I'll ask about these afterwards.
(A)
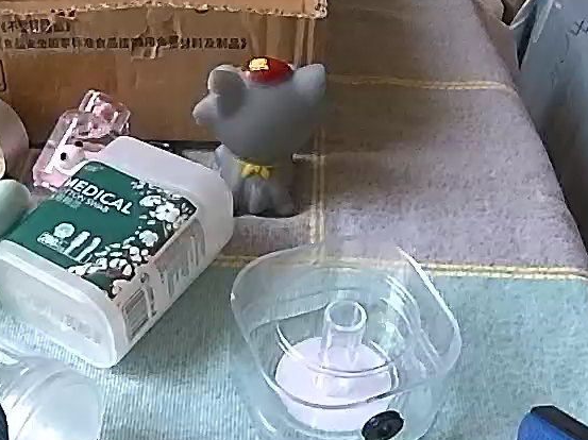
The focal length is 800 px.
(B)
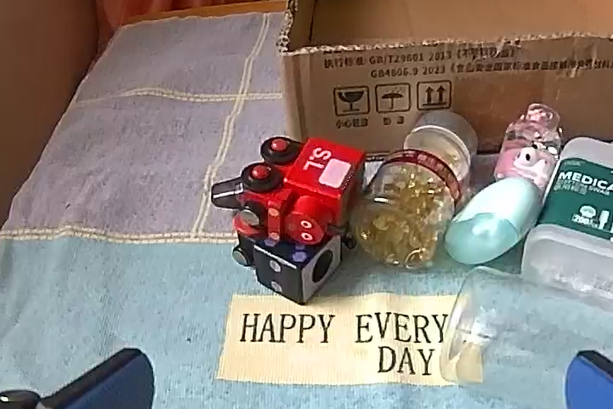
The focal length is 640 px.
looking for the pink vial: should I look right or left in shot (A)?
left
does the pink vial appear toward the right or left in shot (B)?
right
